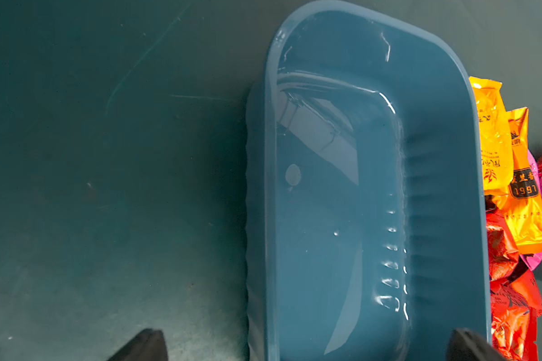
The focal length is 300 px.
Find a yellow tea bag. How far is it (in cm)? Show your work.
Location: (497, 162)
Endpoints: (486, 79), (500, 193)
Span in pixels = √((500 - 486)² + (193 - 79)²) = 115 px
Real span ≈ 9.9 cm
Depth = focal length × real span / span in pixels = 300 × 9.9 / 115 = 25.8 cm
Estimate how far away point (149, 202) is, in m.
0.167
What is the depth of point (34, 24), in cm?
14.8
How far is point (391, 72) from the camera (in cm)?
22.7
